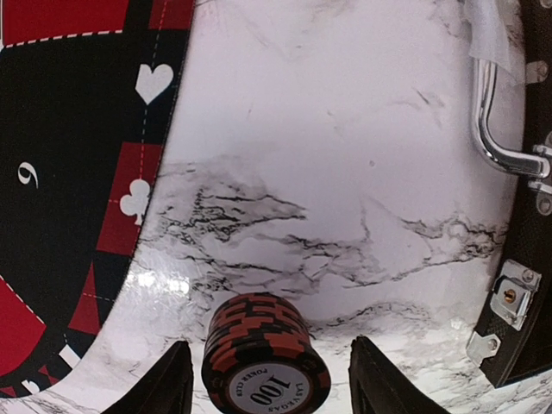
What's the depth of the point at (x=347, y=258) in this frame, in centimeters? 11.0 cm
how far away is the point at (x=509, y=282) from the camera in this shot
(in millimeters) 97 mm
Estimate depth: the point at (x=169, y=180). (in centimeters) 10.2 cm
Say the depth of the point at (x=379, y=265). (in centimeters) 11.2 cm
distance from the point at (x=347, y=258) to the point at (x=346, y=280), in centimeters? 1.0 cm
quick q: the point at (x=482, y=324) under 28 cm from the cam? yes
